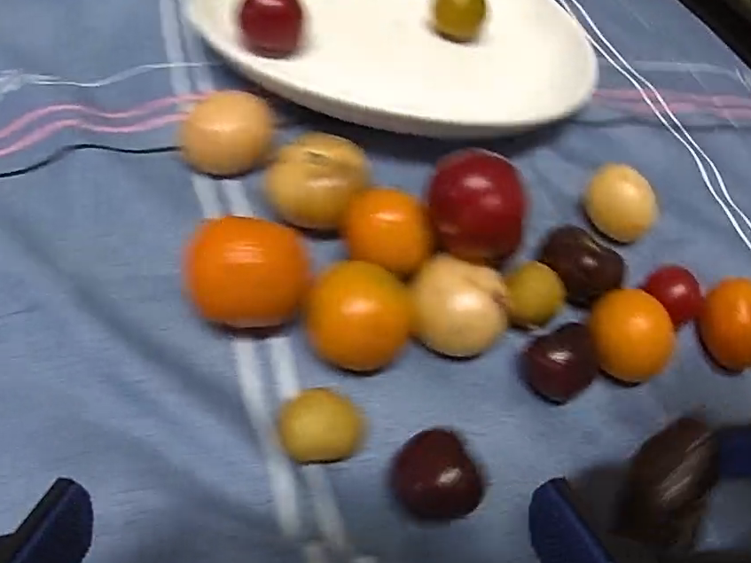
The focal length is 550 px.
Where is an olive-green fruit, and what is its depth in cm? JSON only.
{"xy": [459, 10], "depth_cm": 29.3}
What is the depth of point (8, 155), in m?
0.247
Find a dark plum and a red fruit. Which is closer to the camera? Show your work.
Dark plum: pixel (438, 473), depth: about 16.4 cm
Red fruit: pixel (272, 17), depth: about 26.1 cm
Comparison: 16.4 < 26.1
Closer to the camera: dark plum
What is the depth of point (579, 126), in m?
0.284
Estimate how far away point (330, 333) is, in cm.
18.6
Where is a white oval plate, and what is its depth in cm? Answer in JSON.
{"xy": [486, 91], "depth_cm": 28.7}
